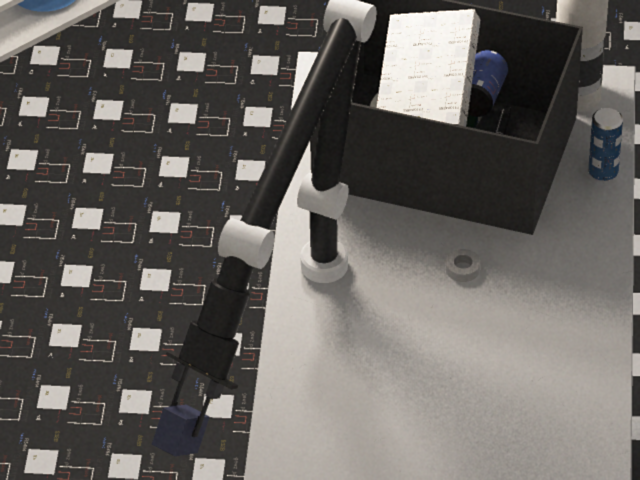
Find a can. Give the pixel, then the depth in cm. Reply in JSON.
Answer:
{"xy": [486, 82], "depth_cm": 489.3}

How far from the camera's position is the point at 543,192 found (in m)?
4.902

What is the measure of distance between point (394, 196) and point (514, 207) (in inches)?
8.53

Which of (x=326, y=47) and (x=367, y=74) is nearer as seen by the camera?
(x=326, y=47)

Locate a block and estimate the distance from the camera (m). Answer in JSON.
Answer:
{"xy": [179, 430], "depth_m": 4.375}

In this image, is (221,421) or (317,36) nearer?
(221,421)

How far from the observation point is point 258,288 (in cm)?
585.3

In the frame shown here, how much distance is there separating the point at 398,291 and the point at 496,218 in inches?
8.91

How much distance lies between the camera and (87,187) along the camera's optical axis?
6059 mm

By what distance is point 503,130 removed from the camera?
5.032 metres

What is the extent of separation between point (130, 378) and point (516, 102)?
1.076 m

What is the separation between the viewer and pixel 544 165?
15.906 feet

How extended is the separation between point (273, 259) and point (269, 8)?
166.9 cm

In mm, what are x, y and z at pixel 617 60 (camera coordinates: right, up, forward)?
(657, 396, 6301)

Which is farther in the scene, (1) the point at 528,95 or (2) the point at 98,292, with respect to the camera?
(2) the point at 98,292

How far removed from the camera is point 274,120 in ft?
20.305

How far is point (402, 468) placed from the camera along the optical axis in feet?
14.918

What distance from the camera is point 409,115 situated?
478.3cm

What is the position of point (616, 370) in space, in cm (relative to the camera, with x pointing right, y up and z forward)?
(48.6, -21.4, 468.0)
